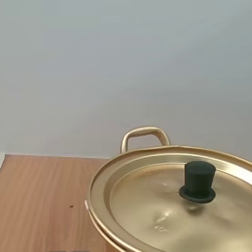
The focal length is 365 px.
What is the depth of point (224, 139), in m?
0.481
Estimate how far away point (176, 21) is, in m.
0.407
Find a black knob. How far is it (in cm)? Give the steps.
Position in the image: (199, 181)
Opposite edges: (197, 160), (197, 202)
Size in pixels = 202 - 160 = 42 px
True size: about 3.2 cm
Distance = focal length * true size / size in pixels = 365 * 3.2 / 42 = 27.8 cm
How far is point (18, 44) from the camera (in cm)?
42.5
